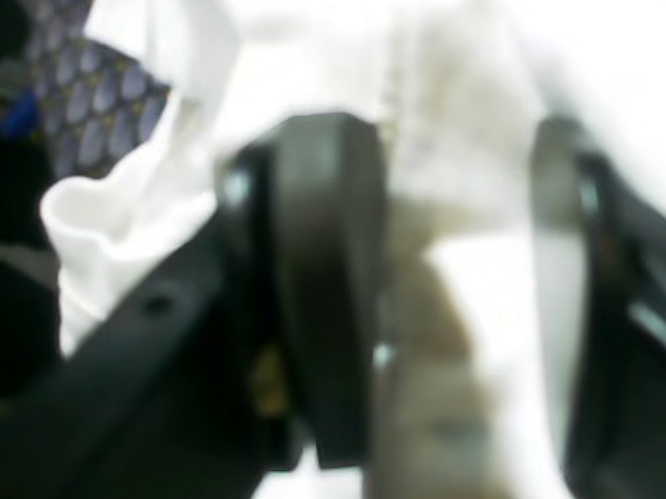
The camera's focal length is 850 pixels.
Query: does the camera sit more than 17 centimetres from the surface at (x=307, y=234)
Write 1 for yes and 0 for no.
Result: 0
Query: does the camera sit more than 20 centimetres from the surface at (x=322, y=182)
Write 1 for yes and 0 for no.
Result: 0
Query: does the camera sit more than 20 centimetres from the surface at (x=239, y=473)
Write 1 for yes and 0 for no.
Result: 0
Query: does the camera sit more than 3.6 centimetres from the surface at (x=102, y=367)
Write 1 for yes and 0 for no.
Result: 1
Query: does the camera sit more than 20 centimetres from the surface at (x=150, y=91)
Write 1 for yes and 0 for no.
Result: 1
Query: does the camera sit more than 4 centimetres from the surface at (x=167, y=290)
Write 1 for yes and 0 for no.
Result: 1
